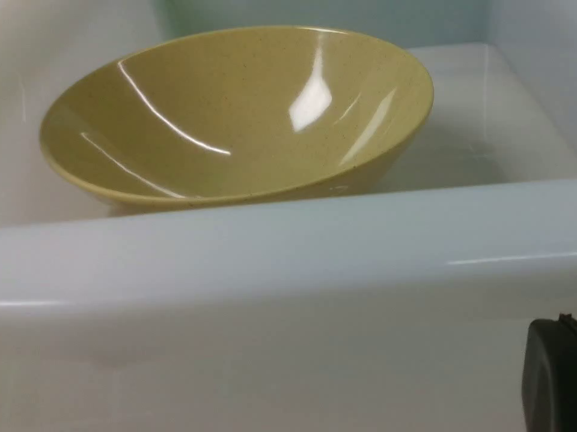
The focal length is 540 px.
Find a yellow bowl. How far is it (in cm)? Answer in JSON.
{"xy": [250, 114], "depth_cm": 39.9}
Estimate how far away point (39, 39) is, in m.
0.330
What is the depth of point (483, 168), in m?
0.407
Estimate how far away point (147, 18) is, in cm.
51.8
